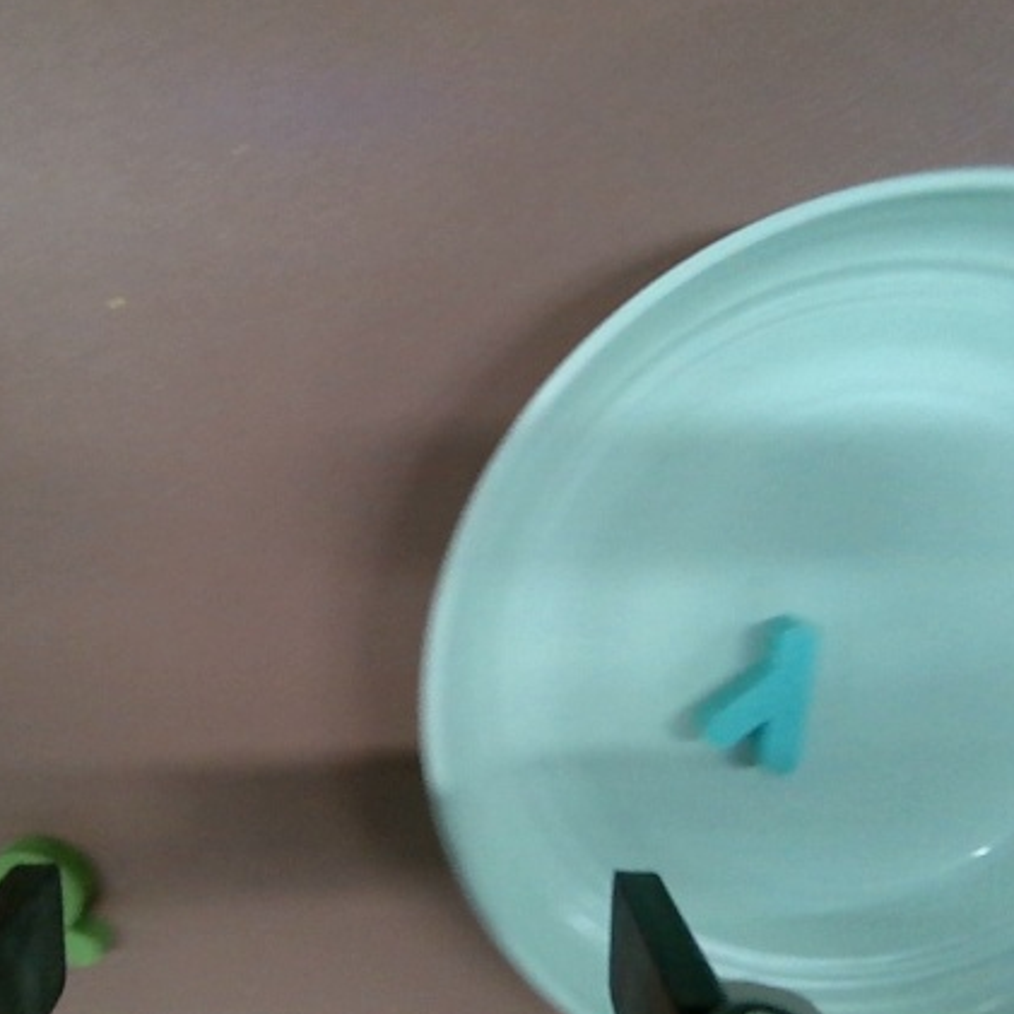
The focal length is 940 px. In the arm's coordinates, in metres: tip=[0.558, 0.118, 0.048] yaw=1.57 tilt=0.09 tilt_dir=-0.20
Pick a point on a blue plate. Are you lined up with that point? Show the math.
Blue plate: pixel (877, 422)
Spot straight below the gripper: (361, 761)
Offset right in the picture ~ 0.109 m
Offset up in the picture ~ 0.078 m
Picture right, in the arm's axes = (cos(yaw), sin(yaw)) = (cos(1.57), sin(1.57)) = (0.001, 1.000)
Picture up, in the arm's axes = (-sin(yaw), cos(yaw)) = (-1.000, 0.001)
Move = offset right * picture right + offset up * picture up = 0.109 * (0.001, 1.000) + 0.078 * (-1.000, 0.001) = (-0.078, 0.109) m
Goal = tip + move = (0.558, 0.118) + (-0.078, 0.109) = (0.480, 0.227) m
Length of the move = sqrt((-0.078)**2 + 0.109**2) = 0.134 m
Lined up (within 0.02 m)? 0.134 >= 0.02, so no
